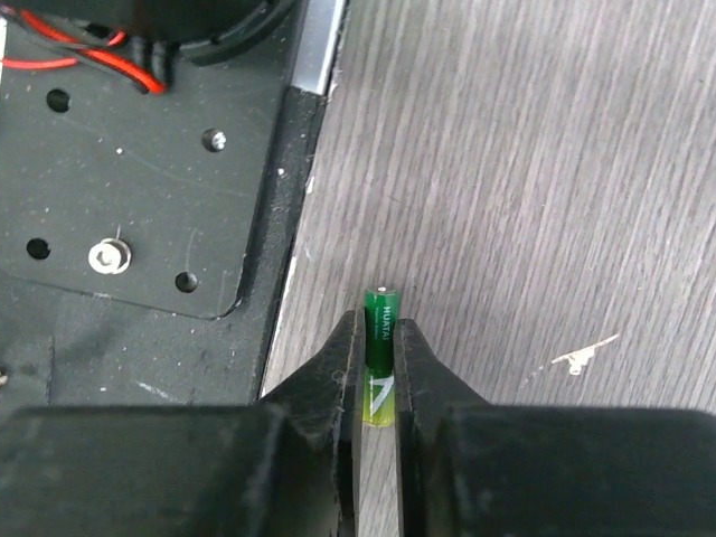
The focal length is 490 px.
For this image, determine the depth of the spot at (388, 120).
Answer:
14.2 cm
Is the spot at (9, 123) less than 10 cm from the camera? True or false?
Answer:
false
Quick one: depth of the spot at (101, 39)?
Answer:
12.3 cm
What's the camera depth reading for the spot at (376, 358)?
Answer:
13.6 cm
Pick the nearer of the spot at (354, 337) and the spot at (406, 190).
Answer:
the spot at (354, 337)
